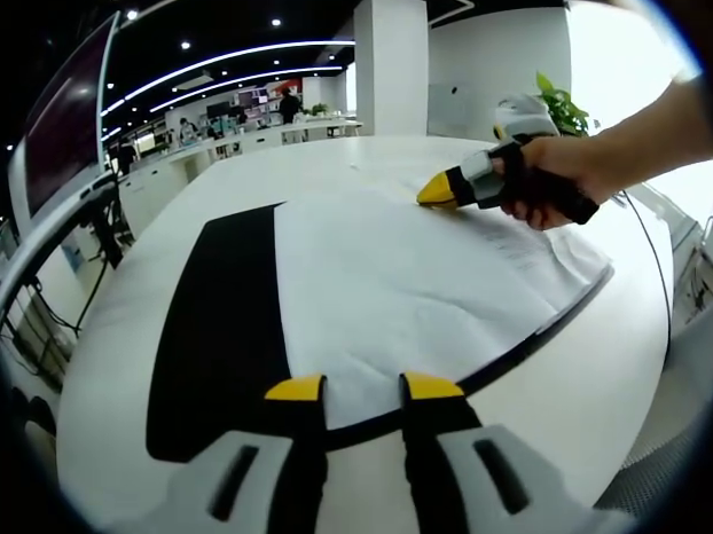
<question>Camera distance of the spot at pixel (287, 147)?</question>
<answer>Approximately 84.4 centimeters</answer>
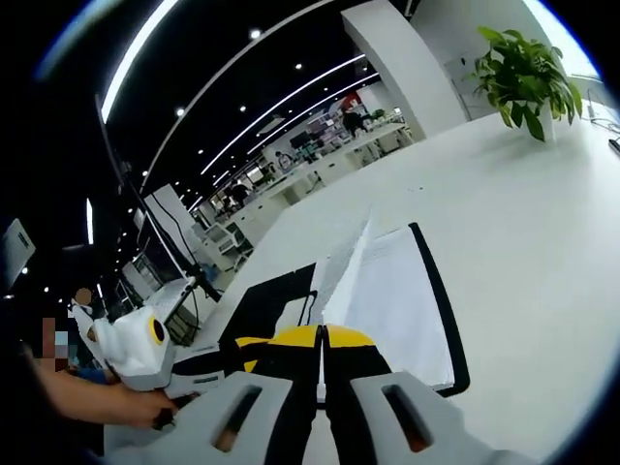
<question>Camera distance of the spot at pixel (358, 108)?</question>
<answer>Approximately 555.9 centimeters</answer>
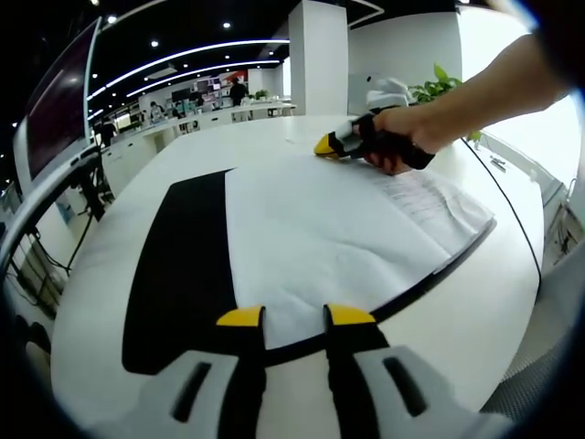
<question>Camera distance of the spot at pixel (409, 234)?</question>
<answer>Approximately 16.6 centimeters</answer>
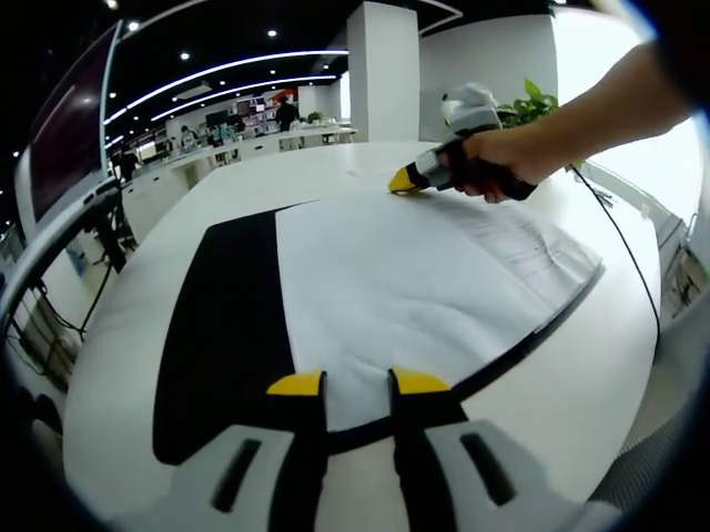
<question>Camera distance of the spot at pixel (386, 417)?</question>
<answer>Approximately 10.2 centimeters</answer>
